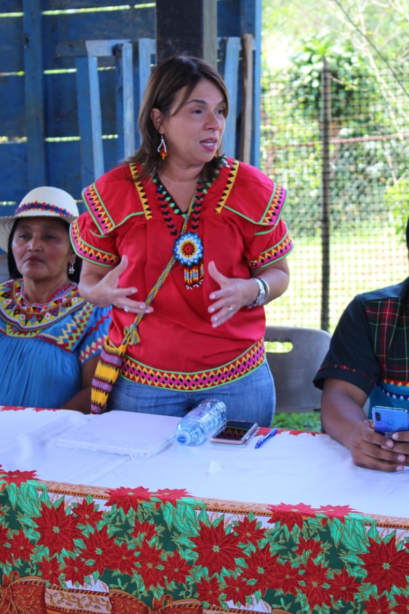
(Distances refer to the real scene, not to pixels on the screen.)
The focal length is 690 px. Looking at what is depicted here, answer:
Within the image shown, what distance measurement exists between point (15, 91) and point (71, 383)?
94.1 inches

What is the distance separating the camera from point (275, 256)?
7.30 ft

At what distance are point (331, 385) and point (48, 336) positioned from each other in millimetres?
1166

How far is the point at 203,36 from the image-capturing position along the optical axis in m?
2.78

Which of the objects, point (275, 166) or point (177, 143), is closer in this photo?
point (177, 143)

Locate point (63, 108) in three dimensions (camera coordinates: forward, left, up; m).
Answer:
(4.28, 0.87, 1.23)

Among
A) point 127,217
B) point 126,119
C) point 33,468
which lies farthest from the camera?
point 126,119

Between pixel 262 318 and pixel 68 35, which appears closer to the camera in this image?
pixel 262 318

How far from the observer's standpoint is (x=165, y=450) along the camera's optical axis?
1804 millimetres

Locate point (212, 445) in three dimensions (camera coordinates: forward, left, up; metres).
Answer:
(1.83, -0.02, -0.36)

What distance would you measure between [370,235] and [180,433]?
5.90m

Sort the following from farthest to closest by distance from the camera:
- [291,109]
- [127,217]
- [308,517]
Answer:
[291,109], [127,217], [308,517]

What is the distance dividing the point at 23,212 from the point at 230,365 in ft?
4.16

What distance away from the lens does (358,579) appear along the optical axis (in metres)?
1.34

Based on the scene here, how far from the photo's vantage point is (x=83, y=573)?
1476 millimetres

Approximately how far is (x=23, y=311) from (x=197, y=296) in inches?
37.9

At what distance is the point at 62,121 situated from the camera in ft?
14.1

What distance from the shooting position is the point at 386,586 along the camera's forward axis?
4.35ft

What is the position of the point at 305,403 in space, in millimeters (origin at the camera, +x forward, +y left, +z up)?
(2932, -428, -407)

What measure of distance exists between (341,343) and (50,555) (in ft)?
3.45

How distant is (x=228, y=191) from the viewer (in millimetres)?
2201

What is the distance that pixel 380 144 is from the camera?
25.1 ft
